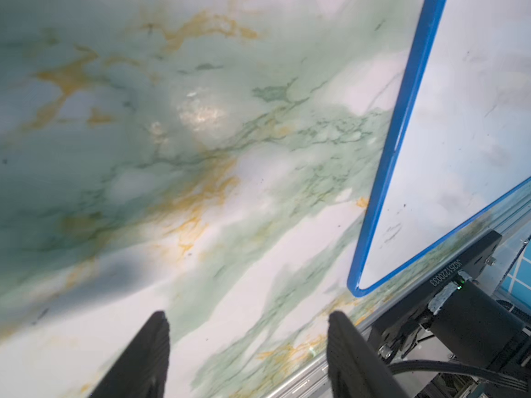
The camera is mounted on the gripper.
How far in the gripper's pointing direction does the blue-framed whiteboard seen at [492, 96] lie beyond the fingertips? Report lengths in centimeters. about 11.0 centimeters
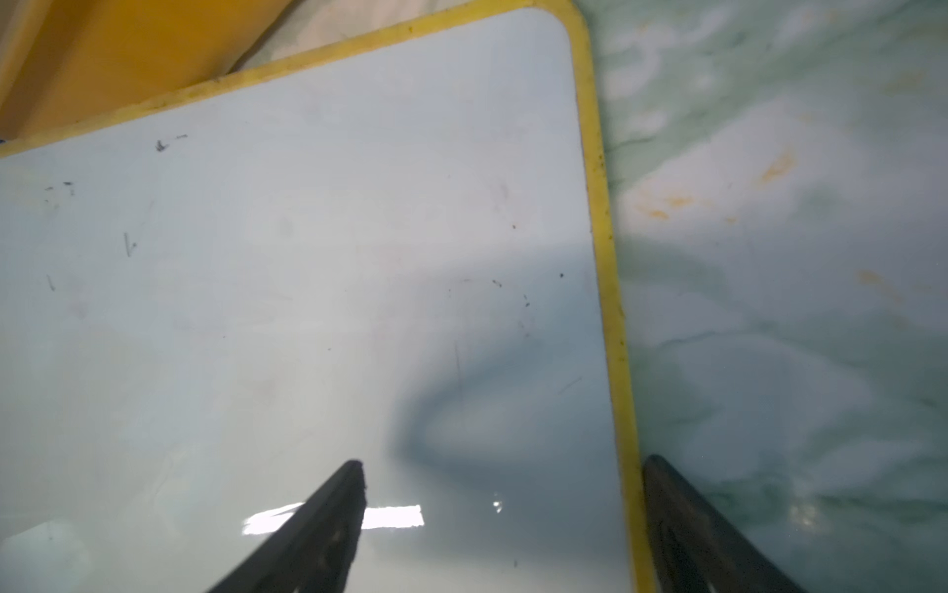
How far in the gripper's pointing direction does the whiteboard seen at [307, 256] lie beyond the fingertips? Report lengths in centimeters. about 5.2 centimeters
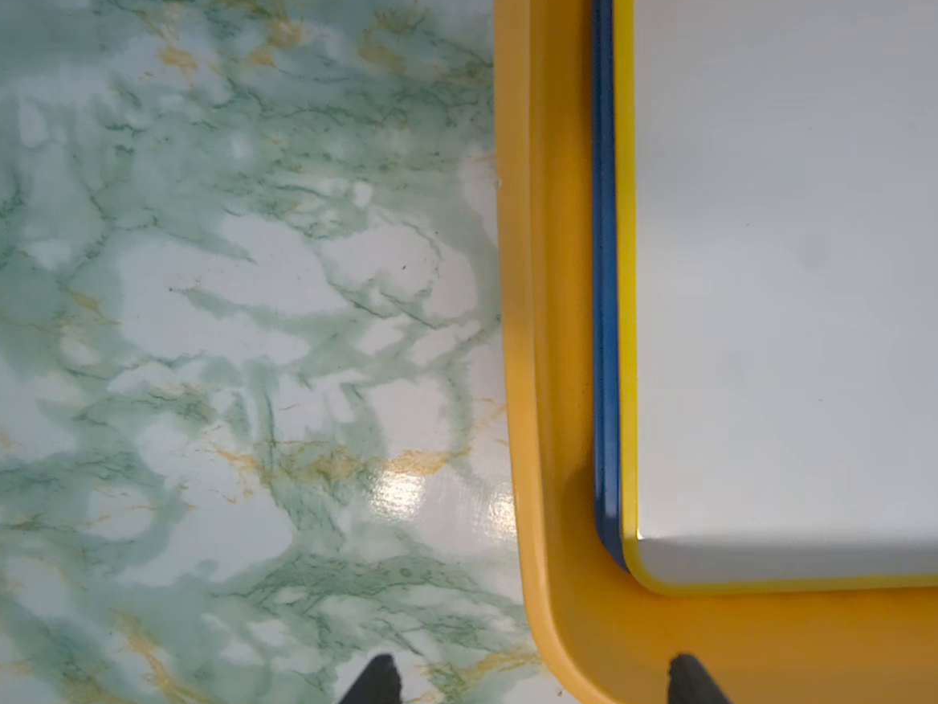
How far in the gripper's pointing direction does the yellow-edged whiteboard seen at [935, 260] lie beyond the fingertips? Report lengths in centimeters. about 10.8 centimeters
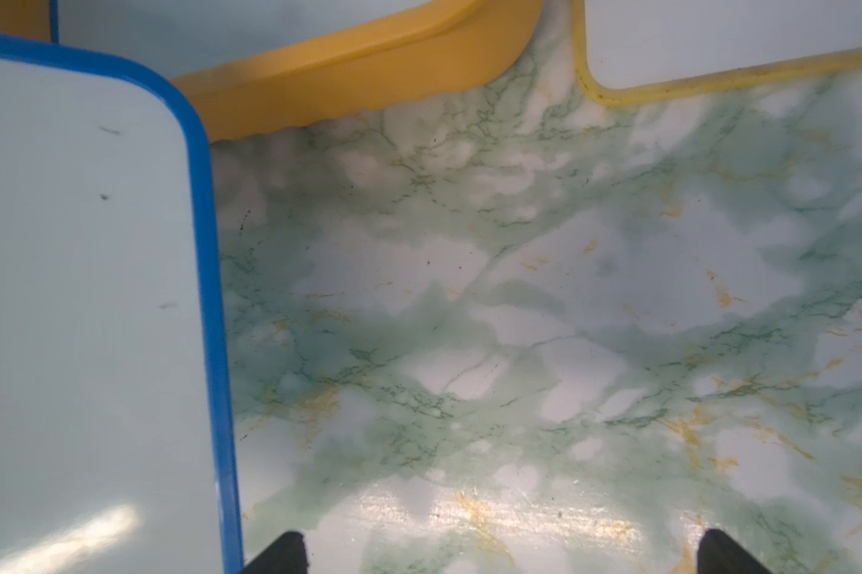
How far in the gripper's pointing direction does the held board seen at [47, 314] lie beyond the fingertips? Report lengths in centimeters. about 3.7 centimeters
